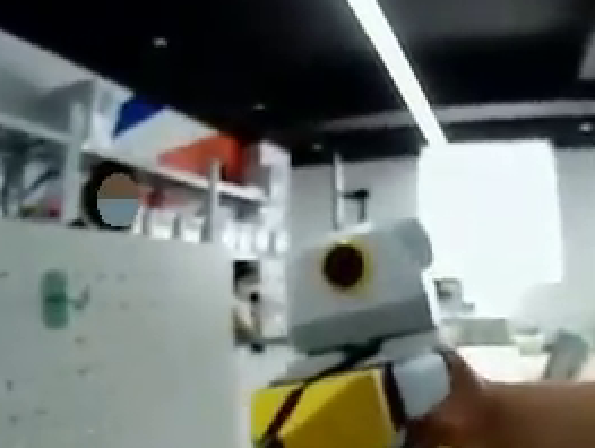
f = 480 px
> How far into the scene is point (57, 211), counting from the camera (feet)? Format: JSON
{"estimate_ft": 9}
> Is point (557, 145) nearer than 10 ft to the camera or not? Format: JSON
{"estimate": false}
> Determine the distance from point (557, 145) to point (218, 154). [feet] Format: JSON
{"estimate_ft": 12}
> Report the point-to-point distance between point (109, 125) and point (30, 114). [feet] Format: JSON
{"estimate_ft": 2}
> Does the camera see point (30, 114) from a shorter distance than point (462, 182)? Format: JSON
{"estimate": true}
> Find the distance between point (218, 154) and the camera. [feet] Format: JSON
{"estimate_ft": 16}
